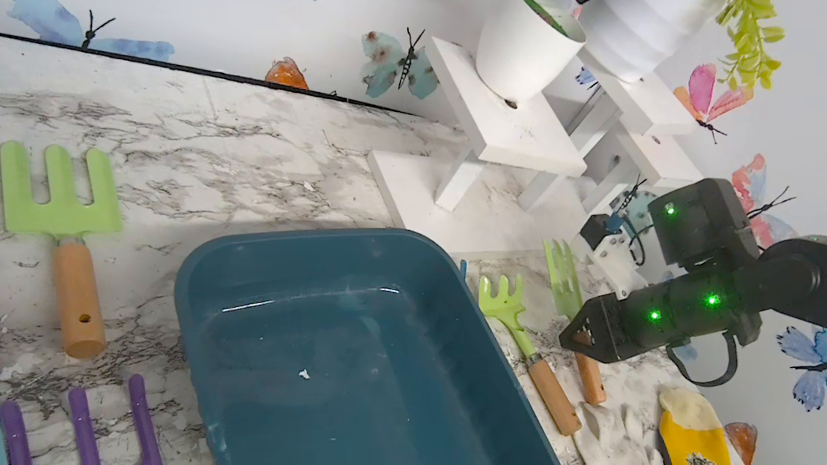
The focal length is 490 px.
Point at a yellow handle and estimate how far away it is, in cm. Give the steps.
Position in the image: (77, 295)
Endpoints: (70, 240), (86, 358)
Apparent span = √((86 - 70)² + (358 - 240)²) = 119 px
Real span ≈ 8.4 cm
Distance from the camera = focal length × real span / apparent span = 490 × 8.4 / 119 = 34.6 cm
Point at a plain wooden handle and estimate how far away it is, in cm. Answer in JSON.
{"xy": [555, 399], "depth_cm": 53.6}
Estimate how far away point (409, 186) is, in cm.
60.0
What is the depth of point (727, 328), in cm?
41.2
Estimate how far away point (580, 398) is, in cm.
58.3
